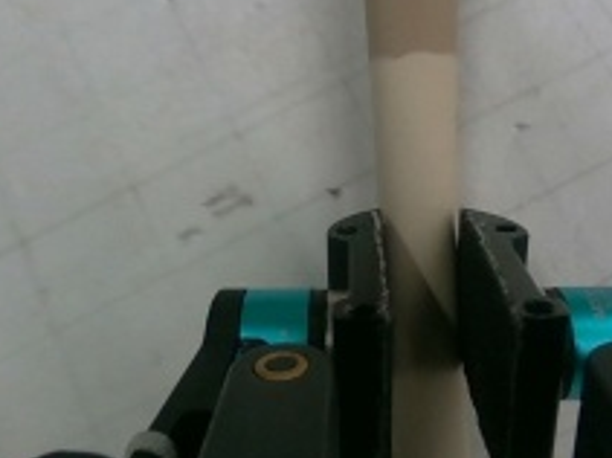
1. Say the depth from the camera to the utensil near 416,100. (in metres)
0.095 metres, roughly.
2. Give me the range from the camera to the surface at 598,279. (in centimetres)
11.1 centimetres from the camera.
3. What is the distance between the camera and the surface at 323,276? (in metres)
Maybe 0.118 metres.
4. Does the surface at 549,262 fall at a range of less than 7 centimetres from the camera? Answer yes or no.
no
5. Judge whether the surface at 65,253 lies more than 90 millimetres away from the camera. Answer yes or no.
yes
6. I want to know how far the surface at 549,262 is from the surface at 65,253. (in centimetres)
It's about 9.2 centimetres.
